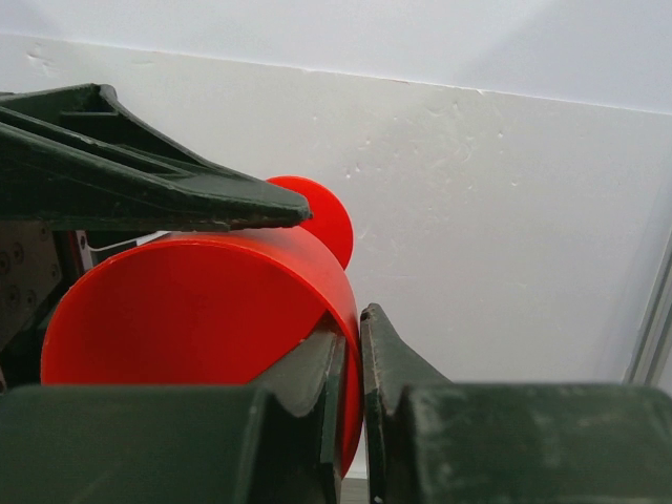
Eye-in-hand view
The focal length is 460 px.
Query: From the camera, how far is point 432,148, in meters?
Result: 0.568
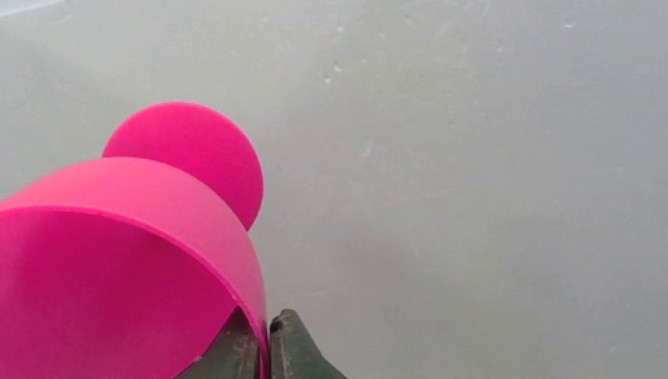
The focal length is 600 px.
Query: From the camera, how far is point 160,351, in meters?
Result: 0.165
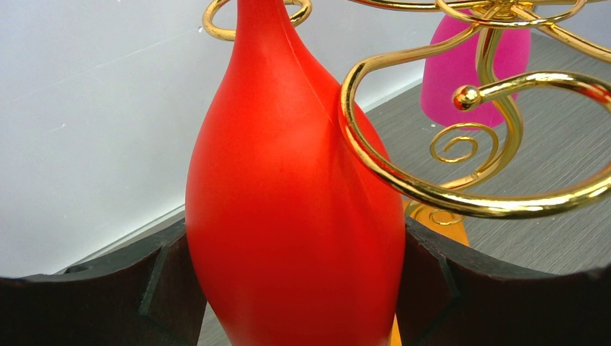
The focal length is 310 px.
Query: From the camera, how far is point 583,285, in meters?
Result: 0.034
